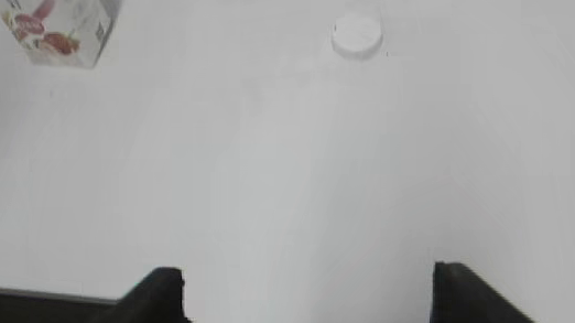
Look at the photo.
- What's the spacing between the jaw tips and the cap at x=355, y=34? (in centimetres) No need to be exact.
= 34
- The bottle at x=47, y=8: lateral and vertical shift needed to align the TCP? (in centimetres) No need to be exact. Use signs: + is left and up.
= (+18, +3)
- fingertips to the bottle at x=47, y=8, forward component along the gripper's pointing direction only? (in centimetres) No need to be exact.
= 30
